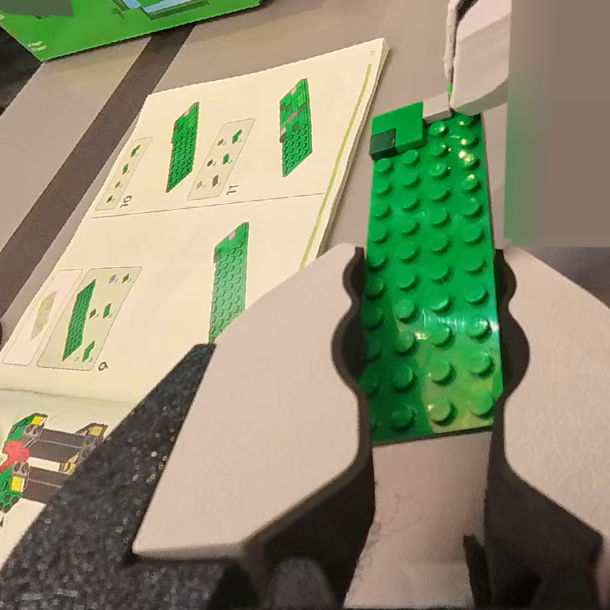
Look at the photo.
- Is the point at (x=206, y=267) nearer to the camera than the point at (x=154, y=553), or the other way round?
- the point at (x=154, y=553)
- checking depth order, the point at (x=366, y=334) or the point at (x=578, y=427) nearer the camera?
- the point at (x=578, y=427)
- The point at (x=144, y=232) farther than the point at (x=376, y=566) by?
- 15.0 centimetres
